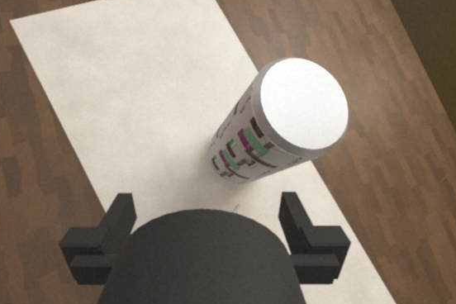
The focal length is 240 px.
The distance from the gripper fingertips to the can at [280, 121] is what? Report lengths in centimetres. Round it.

Roughly 6 cm

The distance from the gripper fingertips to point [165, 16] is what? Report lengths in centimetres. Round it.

Roughly 24 cm

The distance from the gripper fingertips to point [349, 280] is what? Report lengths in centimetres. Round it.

Roughly 21 cm

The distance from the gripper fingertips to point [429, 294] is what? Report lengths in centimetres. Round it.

Roughly 31 cm

